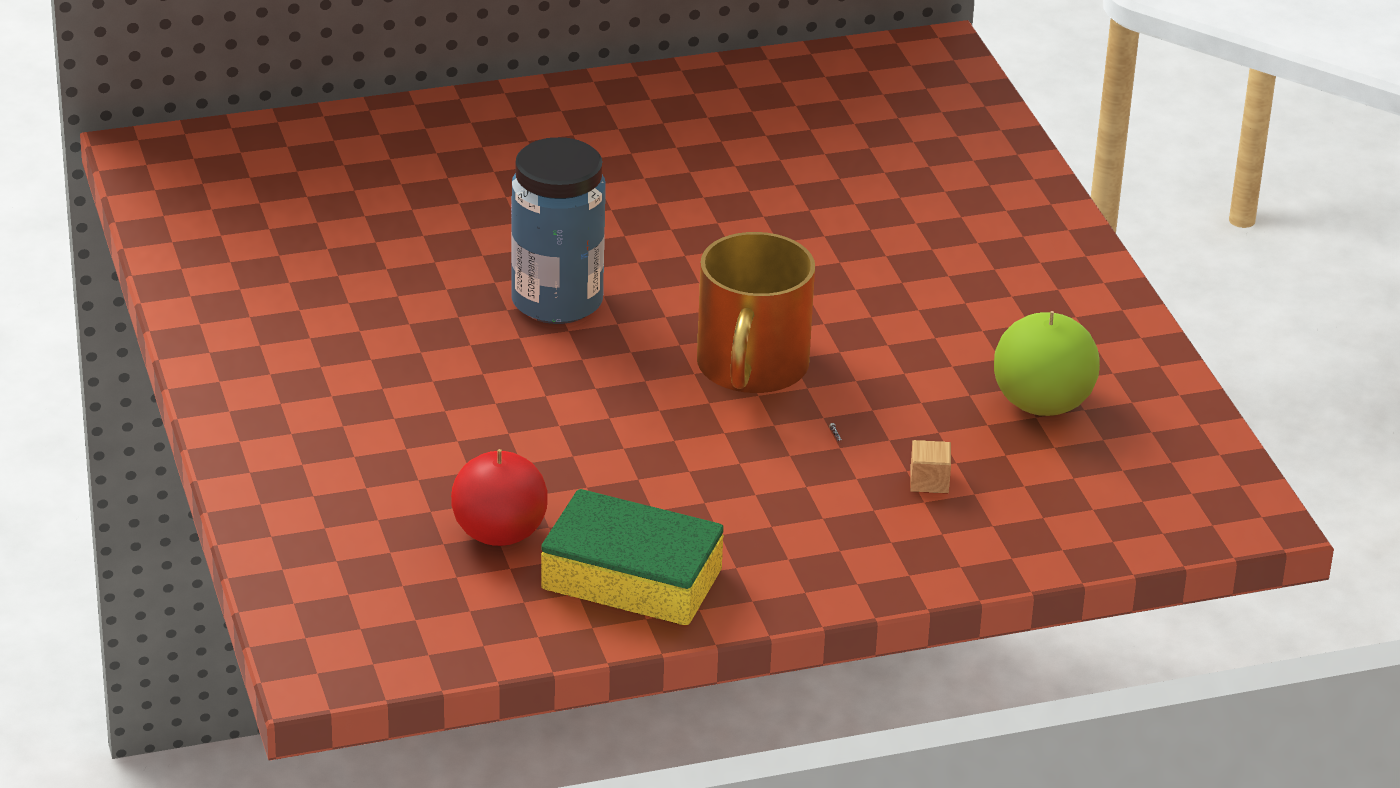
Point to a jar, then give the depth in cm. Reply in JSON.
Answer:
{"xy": [558, 230], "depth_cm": 265.3}

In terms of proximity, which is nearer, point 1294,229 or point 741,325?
point 741,325

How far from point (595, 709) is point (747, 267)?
2.564ft

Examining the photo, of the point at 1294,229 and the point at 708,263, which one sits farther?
the point at 1294,229

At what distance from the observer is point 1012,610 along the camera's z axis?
2.476 m

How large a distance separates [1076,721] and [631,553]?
0.431 m

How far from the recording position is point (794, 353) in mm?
2641

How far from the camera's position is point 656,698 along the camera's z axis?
3369 millimetres

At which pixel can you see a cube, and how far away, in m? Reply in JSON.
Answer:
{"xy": [930, 466], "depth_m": 2.547}

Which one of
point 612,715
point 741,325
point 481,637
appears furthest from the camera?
point 612,715

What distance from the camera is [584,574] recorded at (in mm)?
2442

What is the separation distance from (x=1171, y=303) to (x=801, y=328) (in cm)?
133.0

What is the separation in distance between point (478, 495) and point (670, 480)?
158 mm

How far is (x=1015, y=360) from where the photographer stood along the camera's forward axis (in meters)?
2.602

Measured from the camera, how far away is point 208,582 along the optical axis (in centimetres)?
320.0

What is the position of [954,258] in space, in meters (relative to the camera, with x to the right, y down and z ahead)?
(0.187, -0.099, 2.791)

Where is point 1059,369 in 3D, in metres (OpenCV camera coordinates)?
(0.245, -0.017, 2.593)

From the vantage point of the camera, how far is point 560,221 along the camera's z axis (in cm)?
264.8

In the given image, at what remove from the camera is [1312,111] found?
4210 millimetres
